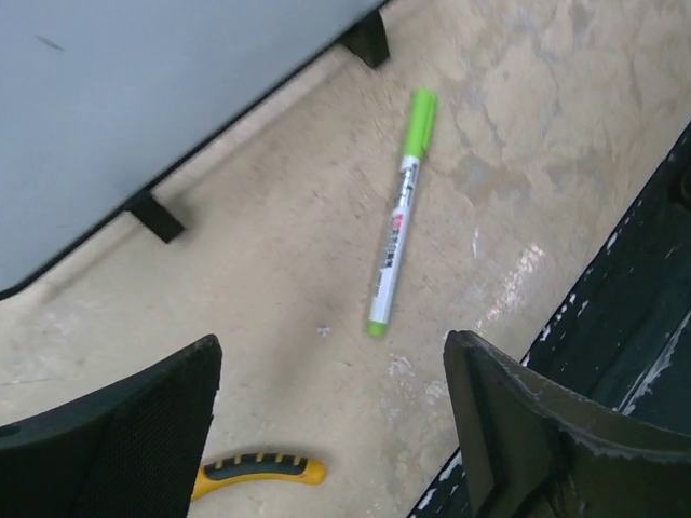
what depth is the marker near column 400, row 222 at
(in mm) 251mm
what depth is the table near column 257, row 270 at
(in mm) 254mm
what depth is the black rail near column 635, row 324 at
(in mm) 259mm
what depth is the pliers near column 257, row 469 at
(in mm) 228mm
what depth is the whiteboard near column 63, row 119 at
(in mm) 181mm
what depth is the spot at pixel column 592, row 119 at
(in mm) 276mm
